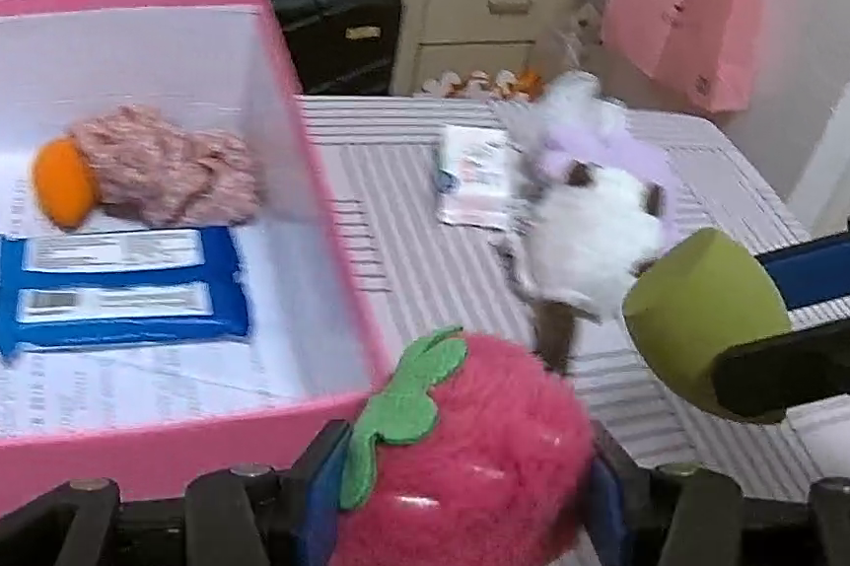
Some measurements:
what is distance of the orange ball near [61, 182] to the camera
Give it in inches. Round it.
About 14 in
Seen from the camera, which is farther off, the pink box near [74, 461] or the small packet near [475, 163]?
The small packet
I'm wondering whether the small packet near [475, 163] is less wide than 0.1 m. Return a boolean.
True
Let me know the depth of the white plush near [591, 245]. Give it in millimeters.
About 378 mm
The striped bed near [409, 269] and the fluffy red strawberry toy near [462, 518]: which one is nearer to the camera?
The fluffy red strawberry toy
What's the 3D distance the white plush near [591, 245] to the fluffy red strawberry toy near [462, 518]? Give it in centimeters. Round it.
About 26 cm
